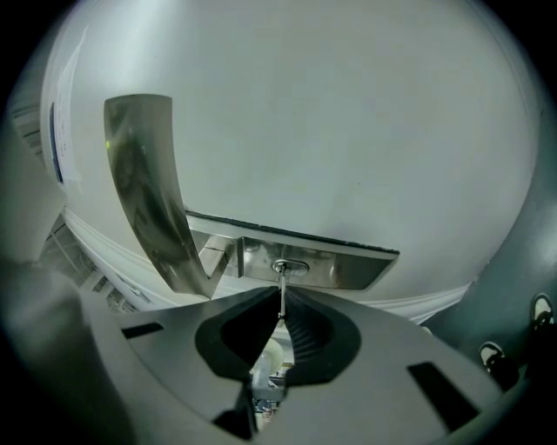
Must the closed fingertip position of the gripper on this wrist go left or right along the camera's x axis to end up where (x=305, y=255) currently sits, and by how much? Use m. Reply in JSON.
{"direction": "right", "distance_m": 0.031}

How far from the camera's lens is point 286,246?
11.5 centimetres

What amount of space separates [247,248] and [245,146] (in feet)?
0.280

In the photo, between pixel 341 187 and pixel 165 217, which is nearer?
pixel 165 217

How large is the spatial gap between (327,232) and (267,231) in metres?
0.055

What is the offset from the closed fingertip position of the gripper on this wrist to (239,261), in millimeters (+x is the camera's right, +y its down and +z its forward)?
(-34, -13, 21)

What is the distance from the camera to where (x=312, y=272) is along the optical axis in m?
0.133

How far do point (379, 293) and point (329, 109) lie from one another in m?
0.266

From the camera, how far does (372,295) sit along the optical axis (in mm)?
183

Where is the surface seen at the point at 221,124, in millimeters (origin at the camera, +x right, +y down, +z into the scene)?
(-41, -69, 75)

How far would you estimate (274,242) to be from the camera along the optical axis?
113mm

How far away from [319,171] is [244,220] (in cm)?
7.5

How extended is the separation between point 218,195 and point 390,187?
0.146m

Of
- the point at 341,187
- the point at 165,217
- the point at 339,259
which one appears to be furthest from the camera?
the point at 339,259

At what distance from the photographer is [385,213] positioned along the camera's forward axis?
101 millimetres

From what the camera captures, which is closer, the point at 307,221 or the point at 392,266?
the point at 307,221

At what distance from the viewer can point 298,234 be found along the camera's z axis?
0.119 metres

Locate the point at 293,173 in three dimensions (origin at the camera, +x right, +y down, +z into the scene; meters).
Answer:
(0.010, -0.036, 0.091)

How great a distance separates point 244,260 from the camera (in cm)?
12.8

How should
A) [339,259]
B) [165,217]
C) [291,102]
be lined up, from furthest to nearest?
1. [339,259]
2. [291,102]
3. [165,217]

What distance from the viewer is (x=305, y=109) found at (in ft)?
0.223

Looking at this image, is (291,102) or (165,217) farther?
(291,102)

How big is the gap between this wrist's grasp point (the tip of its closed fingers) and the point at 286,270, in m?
0.034

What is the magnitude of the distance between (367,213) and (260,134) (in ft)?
0.350

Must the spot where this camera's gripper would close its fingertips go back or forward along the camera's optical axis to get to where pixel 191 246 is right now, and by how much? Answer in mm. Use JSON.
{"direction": "back", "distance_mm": 24}

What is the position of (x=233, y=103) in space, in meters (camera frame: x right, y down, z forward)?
(-0.031, -0.080, 0.067)

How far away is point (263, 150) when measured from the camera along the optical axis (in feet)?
0.276
